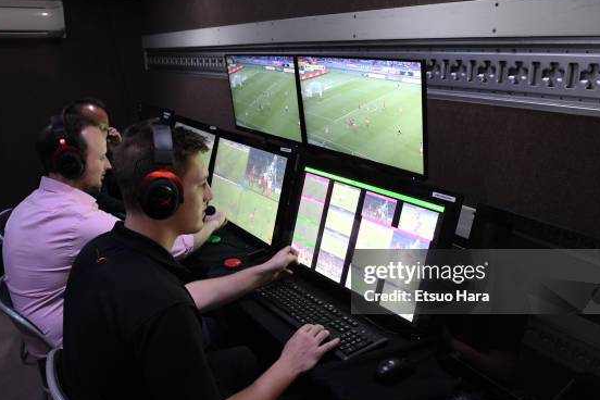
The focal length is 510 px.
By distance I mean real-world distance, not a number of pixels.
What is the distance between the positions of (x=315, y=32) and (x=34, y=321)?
5.02ft

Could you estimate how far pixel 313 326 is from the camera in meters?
1.31

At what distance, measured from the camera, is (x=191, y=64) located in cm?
330

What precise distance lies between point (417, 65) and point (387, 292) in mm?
600

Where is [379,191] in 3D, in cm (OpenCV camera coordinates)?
(22, -2, 141)

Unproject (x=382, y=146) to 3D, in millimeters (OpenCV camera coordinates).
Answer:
(245, -160, 1520)

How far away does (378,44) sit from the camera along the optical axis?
1.84m

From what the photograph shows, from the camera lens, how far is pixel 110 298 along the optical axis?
1.03 meters

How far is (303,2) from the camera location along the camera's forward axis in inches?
87.7

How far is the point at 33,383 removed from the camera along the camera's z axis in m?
2.42

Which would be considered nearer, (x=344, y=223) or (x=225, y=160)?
(x=344, y=223)

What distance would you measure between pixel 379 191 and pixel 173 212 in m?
0.58

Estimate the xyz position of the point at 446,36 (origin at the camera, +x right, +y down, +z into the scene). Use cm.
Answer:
(44, -49, 155)

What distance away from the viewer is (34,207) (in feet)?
5.59

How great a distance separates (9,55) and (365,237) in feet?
10.1

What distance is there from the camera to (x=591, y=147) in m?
1.30

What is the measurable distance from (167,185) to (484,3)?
1.00 meters

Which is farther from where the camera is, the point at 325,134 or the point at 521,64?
the point at 325,134

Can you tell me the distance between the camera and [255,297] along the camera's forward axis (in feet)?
5.14

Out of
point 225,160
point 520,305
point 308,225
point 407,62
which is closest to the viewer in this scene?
point 520,305

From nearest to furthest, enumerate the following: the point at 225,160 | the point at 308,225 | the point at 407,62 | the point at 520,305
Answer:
1. the point at 520,305
2. the point at 407,62
3. the point at 308,225
4. the point at 225,160

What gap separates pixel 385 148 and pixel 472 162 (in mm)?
317

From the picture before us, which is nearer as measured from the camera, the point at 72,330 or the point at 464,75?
the point at 72,330
